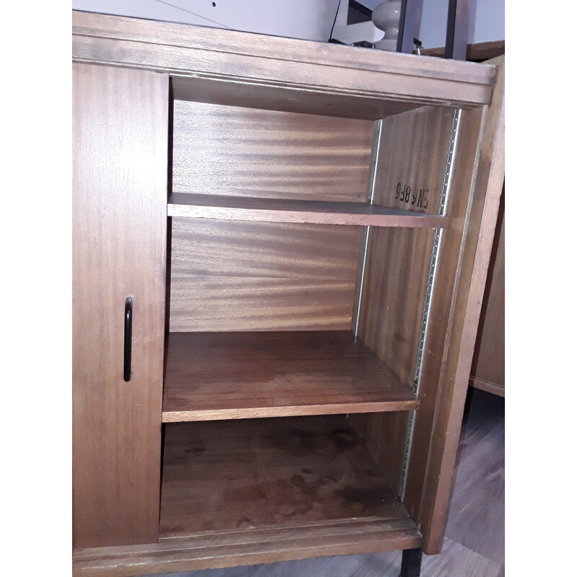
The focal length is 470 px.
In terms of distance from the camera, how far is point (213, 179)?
1.22m

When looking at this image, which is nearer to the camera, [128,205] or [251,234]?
[128,205]

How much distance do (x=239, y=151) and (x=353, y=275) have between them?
49 cm

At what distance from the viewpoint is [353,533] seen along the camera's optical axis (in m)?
1.01

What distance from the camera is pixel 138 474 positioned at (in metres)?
0.89

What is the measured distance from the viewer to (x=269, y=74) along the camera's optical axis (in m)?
0.74

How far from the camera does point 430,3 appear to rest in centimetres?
283

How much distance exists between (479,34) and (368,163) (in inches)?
74.6

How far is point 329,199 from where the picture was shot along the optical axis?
1.30 meters

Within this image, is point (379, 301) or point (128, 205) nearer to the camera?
point (128, 205)

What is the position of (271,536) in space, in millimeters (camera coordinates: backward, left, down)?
(-981, 36, 519)

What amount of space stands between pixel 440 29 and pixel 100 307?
279 centimetres

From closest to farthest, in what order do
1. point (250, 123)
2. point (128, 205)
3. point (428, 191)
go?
point (128, 205) < point (428, 191) < point (250, 123)

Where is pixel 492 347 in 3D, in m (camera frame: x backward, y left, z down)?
(-1.77, -0.77, 0.22)

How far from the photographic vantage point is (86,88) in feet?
2.33

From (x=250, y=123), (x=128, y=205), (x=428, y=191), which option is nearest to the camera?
(x=128, y=205)

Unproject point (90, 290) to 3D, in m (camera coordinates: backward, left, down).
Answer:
(-0.78, 0.33, 0.00)

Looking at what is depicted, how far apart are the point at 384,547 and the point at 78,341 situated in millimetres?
764

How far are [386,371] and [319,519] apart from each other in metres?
0.37

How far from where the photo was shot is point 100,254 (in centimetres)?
77

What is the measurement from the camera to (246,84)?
2.61ft

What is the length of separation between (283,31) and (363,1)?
2.25ft

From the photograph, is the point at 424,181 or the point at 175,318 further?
the point at 175,318
